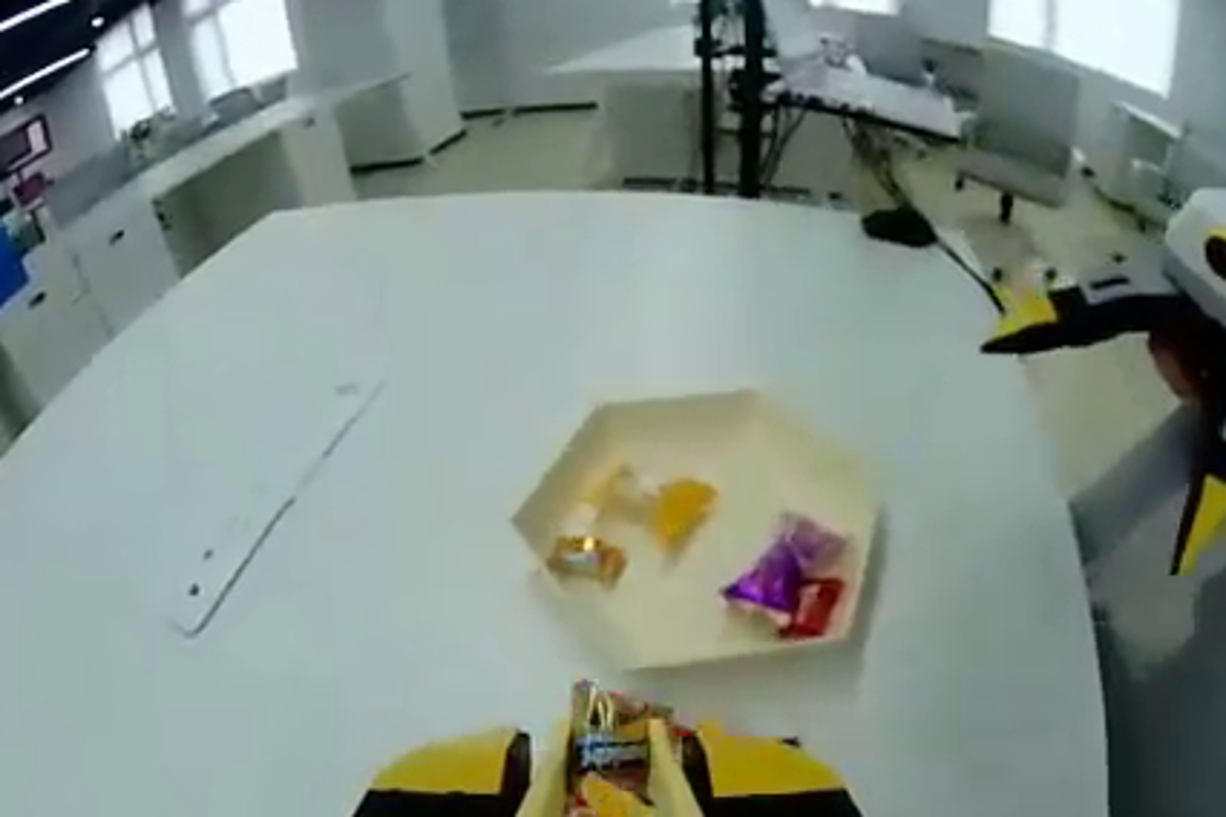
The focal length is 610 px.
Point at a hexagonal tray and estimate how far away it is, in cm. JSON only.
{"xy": [663, 614], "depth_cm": 33.1}
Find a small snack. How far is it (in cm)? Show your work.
Location: (582, 556)
Opposite edges: (555, 551), (625, 566)
Span in the image = √((625 - 555)² + (566 - 551)²) = 72 px
Real span ≈ 4.2 cm
Depth = focal length × real span / span in the image = 610 × 4.2 / 72 = 35.6 cm
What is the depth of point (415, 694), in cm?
31.2
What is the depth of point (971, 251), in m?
0.628
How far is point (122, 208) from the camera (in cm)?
173.1
